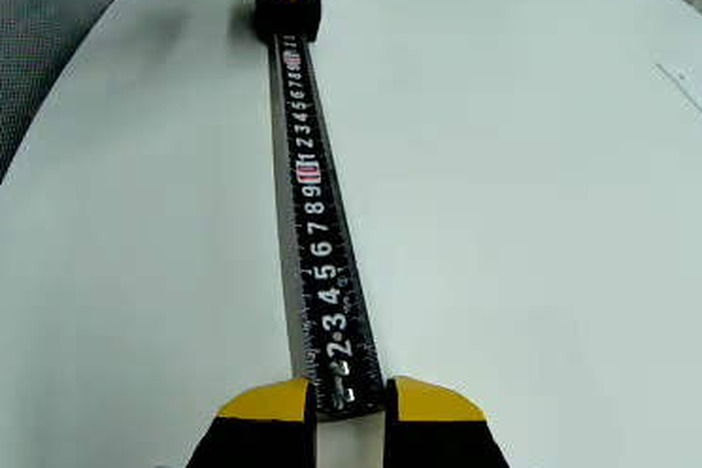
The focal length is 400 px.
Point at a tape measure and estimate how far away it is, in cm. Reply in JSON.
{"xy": [323, 287], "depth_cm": 13.7}
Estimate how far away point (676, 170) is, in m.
0.215
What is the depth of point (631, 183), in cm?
20.1
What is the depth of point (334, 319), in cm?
12.7
